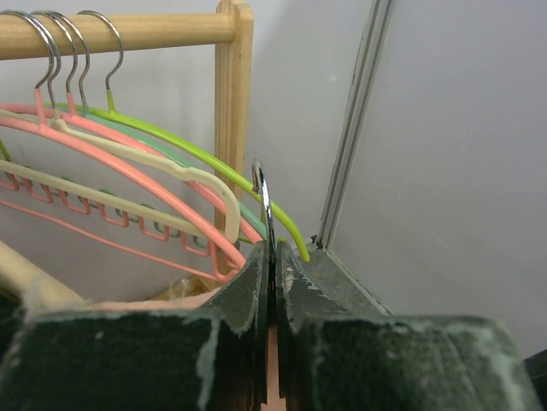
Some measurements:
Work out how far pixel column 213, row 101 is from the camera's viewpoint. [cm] 53.5 cm
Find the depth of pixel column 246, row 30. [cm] 34.0 cm
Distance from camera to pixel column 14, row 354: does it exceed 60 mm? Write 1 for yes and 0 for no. 0
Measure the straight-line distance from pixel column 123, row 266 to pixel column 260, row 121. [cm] 36.9 cm
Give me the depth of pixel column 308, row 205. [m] 0.853 m
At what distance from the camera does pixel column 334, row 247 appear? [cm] 93.6 cm
